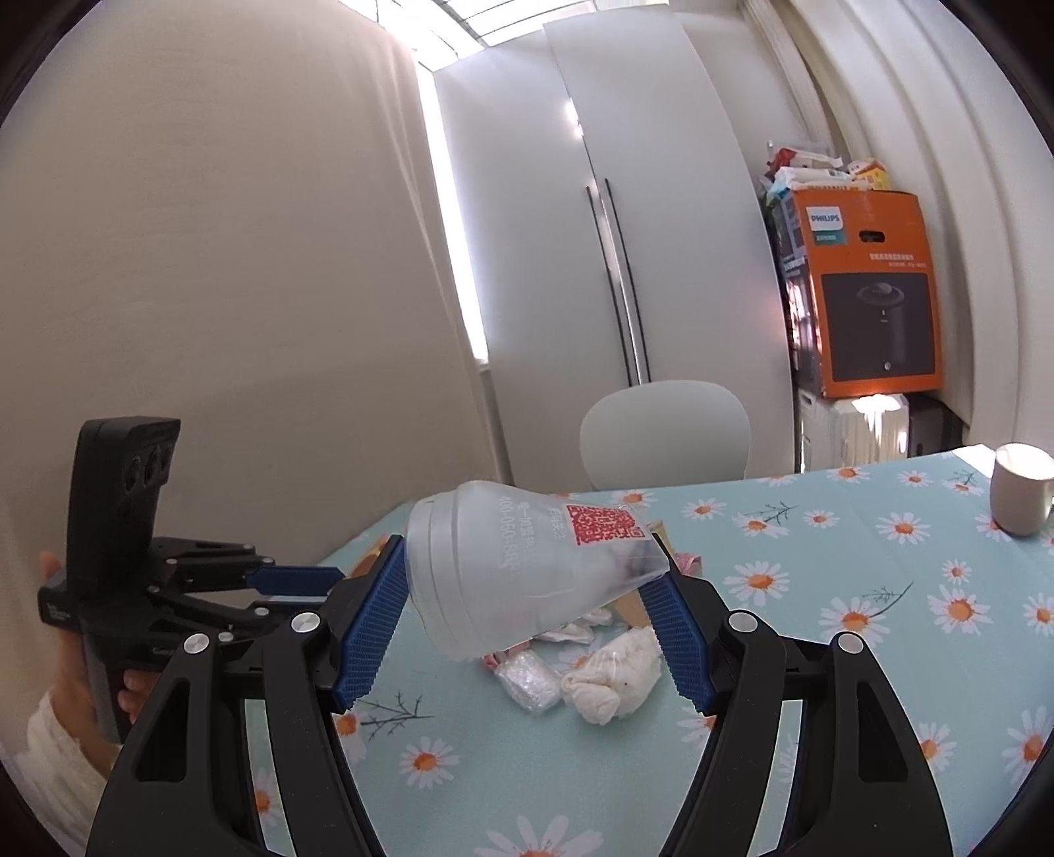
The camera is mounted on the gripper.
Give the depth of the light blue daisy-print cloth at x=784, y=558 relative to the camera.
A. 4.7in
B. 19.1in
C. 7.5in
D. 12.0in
D
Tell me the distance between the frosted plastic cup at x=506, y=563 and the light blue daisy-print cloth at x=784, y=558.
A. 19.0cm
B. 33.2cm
B
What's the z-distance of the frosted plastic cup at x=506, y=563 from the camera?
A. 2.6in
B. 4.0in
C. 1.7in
B
